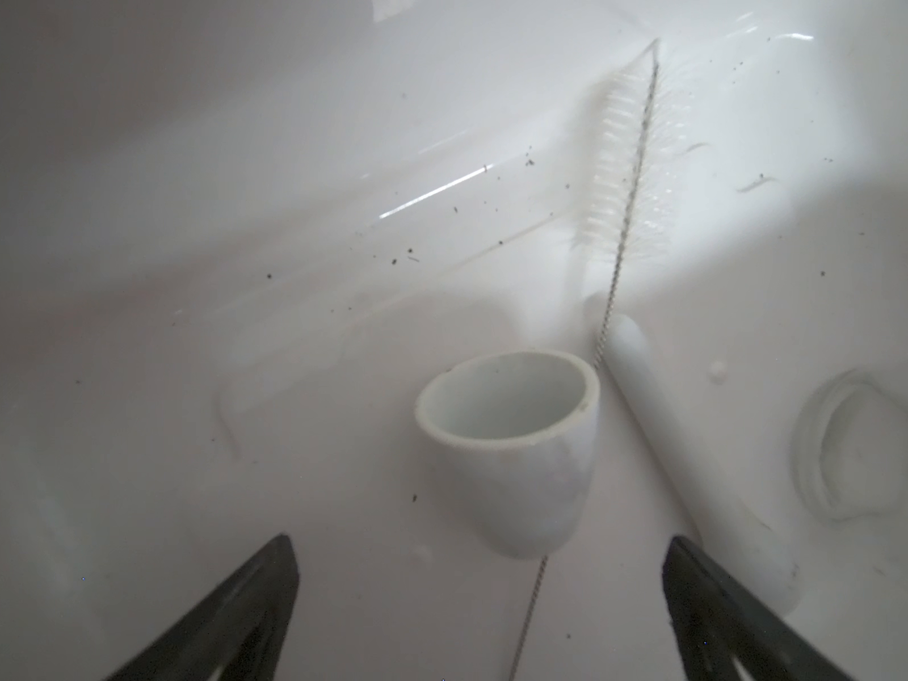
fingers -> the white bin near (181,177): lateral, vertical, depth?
3in to the left; 3in up; 1in forward.
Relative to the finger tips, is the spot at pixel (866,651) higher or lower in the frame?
Lower.
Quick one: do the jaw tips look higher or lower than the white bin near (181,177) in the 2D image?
Lower.
